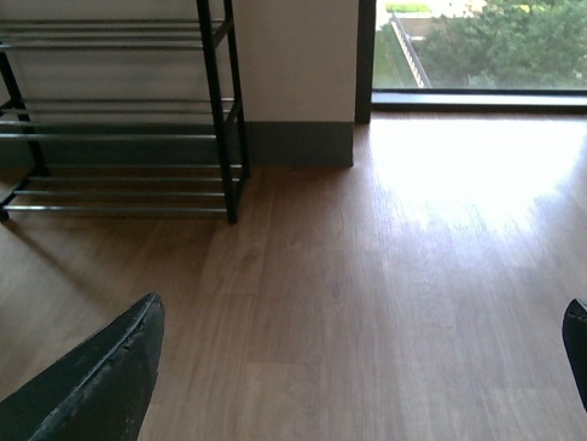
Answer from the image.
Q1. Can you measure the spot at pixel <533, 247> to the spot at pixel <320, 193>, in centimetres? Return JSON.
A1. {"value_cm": 45.8}

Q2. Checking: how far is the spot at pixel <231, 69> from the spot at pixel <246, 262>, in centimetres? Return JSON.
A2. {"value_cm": 41.6}

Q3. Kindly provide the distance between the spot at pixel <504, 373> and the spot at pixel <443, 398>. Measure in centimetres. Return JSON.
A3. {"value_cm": 10.2}

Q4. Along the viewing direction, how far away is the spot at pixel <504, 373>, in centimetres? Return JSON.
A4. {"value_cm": 67.7}

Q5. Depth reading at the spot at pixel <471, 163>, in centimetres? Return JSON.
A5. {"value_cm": 118.6}

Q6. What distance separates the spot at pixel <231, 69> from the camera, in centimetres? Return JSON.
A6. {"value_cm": 101.6}

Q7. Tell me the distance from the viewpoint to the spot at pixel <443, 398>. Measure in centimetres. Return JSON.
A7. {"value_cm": 65.4}

